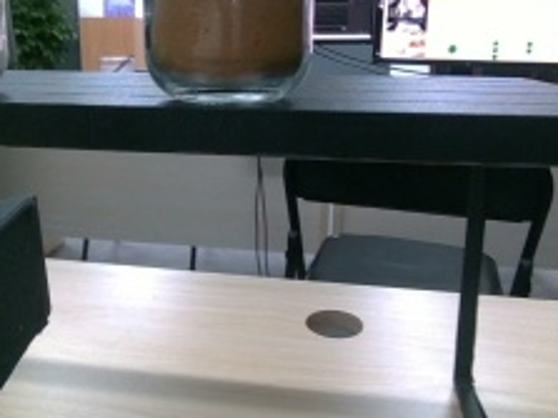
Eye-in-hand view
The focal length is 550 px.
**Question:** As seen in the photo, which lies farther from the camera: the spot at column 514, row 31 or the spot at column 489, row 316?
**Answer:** spot at column 514, row 31

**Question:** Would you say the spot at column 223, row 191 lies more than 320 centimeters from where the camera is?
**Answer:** No.

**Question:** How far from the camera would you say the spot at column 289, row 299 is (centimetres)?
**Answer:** 52.6

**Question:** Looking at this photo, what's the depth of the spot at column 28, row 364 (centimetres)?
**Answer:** 40.8

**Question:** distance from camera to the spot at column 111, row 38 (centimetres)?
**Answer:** 436.9

